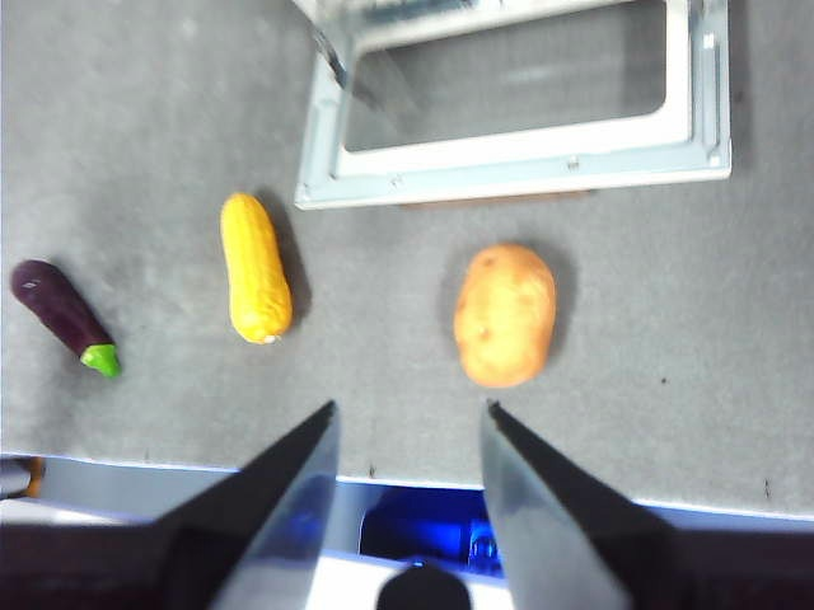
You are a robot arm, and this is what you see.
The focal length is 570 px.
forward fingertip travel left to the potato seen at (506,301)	203 millimetres.
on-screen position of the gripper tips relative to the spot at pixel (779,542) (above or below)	Above.
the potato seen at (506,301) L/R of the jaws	Right.
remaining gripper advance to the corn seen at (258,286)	299 millimetres.
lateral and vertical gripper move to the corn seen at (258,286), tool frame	Left: 120 millimetres, then down: 75 millimetres.
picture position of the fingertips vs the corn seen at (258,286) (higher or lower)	Lower.
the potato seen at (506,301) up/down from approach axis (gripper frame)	Down: 50 millimetres.
